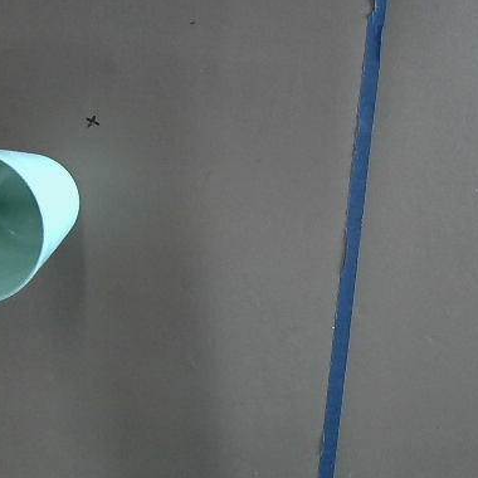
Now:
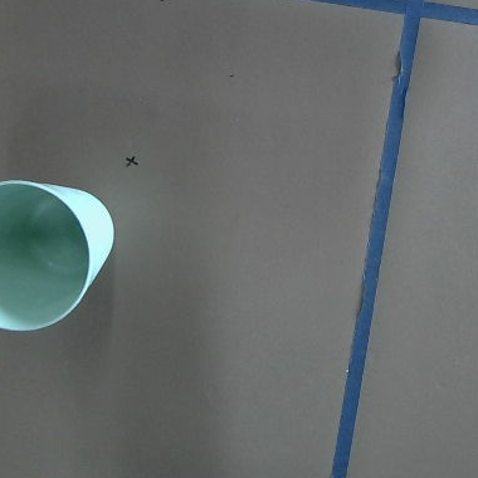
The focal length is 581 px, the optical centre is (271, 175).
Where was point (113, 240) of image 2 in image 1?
[79, 206]
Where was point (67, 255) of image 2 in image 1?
[29, 225]
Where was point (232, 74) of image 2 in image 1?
[192, 21]
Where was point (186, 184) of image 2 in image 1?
[152, 142]
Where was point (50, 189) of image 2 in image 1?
out of view
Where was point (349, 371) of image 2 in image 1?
[335, 328]
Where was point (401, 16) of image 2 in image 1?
out of view
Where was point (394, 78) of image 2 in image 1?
[368, 15]
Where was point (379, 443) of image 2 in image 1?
[370, 399]
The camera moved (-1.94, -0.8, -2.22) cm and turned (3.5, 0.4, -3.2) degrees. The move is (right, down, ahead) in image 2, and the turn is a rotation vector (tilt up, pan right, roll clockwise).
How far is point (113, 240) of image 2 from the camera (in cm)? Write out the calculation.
Same point in image 1: (79, 206)
Lens distortion: small
Without the rotation = (79, 206) rotated by (-3.5, -0.4, 3.2) degrees = (71, 231)
Disparity in x = 71 − 113 = -42 px
Pixels from centre = 71 − 271 = -200 px
Depth = (focal length × move right − pixels from centre × move ahead) / disparity = (581 × (-1.94) − (-200) × (-2.22)) / (-42) = (-1127.14 − 444) / (-42) = -1571.14 / (-42) = 37.4 cm
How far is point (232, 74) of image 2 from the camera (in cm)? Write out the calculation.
Same point in image 1: (192, 21)
Lens distortion: small
Without the rotation = (192, 21) rotated by (-3.5, -0.4, 3.2) degrees = (197, 54)
Disparity in x = 197 − 232 = -35 px
Pixels from centre = 197 − 271 = -74 px
Depth = (focal length × move right − pixels from centre × move ahead) / disparity = (581 × (-1.94) − (-74) × (-2.22)) / (-35) = (-1127.14 − 164.28) / (-35) = -1291.42 / (-35) = 36.9 cm
